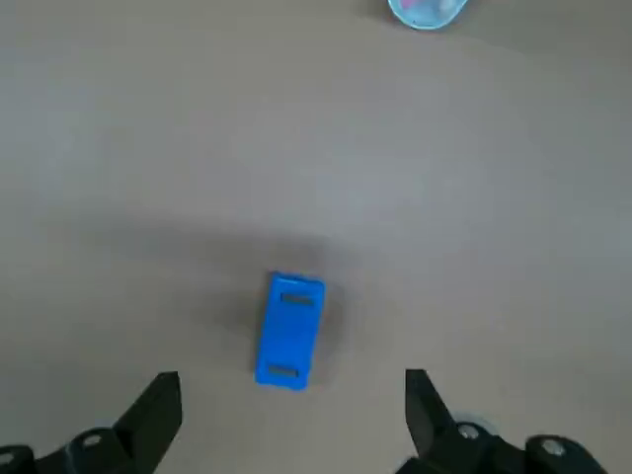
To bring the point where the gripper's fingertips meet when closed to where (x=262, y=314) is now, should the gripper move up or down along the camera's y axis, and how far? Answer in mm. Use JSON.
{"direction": "down", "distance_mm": 25}

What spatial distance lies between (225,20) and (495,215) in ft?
1.112

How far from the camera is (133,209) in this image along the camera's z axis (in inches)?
15.39

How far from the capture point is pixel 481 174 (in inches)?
15.48

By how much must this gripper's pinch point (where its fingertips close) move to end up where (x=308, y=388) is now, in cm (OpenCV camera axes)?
(-0.1, 10.5, 25.0)

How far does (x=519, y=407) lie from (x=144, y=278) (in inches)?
16.66

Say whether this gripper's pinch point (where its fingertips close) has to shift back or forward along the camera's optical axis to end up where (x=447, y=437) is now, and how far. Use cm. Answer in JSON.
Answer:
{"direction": "back", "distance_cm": 6.1}

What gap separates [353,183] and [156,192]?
0.201 m

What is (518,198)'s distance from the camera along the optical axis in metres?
0.395

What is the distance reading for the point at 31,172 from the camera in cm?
38.7

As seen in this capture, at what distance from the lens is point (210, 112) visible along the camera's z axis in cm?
38.5

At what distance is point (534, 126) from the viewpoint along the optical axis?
1.282 feet

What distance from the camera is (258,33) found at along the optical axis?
0.381m

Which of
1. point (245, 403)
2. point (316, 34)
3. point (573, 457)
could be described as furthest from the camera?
point (245, 403)

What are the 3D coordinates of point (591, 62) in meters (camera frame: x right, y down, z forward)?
(0.279, -0.180, 0.387)

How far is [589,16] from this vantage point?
38.4 cm

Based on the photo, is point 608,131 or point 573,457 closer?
point 573,457

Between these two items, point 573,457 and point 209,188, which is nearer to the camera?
point 573,457

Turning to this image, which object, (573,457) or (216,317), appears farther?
(216,317)

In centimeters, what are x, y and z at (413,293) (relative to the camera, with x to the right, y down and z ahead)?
(10.1, 5.8, 40.1)

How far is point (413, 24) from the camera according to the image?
14.80 inches

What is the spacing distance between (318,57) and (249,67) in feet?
0.230

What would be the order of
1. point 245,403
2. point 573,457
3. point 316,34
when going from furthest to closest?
point 245,403 > point 316,34 > point 573,457

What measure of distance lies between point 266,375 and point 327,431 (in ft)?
0.333

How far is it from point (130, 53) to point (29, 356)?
13.07 inches

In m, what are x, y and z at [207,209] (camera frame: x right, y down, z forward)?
(-0.112, -0.030, 0.392)

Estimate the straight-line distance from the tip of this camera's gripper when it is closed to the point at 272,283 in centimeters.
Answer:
21.8
